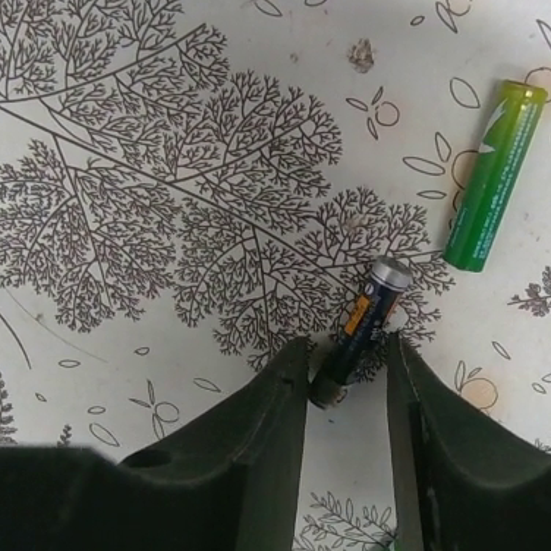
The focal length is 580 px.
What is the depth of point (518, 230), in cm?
14.0
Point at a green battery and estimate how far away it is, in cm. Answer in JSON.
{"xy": [516, 117], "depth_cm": 12.2}
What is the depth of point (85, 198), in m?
0.14
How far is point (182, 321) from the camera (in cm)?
15.1
